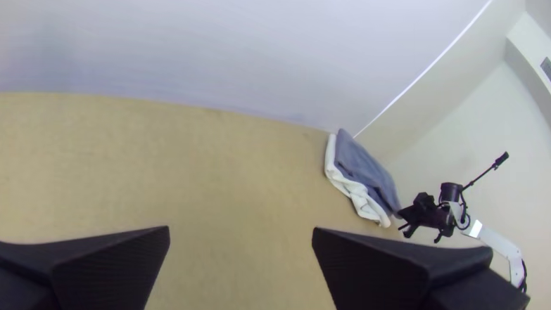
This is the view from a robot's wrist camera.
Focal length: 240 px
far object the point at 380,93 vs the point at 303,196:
point at 380,93
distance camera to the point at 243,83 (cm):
67.4
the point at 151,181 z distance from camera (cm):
34.6
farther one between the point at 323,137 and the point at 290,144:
point at 323,137
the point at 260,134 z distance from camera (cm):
60.2
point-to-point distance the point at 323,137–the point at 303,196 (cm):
31.6
